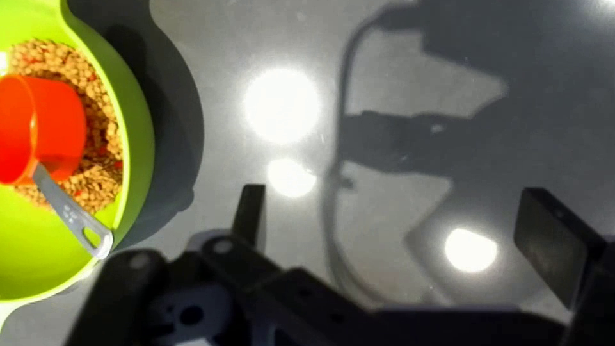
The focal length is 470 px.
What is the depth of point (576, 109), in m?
0.303
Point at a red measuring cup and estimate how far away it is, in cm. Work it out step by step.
Location: (35, 113)
Edge pixels: (34, 77), (34, 170)
Size in pixels = 170 - 77 = 93 px
Real size ~ 5.9 cm
Depth = focal length * real size / size in pixels = 470 * 5.9 / 93 = 29.8 cm
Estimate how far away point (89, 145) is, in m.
0.330
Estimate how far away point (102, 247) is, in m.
0.252
